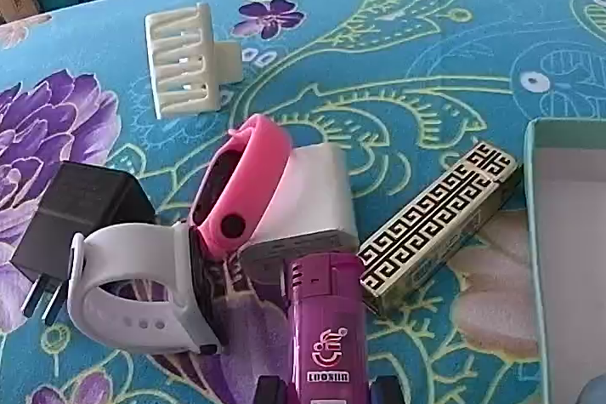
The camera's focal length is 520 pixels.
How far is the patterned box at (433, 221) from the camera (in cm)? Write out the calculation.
Physical size ≈ 2.4 cm
Opposite edges: (413, 198), (457, 248)
Size in the image = √((457 − 413)² + (248 − 198)²) = 67 px
Distance = focal length × physical size / size in the image = 520 × 2.4 / 67 = 18.6 cm
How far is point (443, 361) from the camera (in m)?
0.16
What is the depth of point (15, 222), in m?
0.23
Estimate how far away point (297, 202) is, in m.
0.18
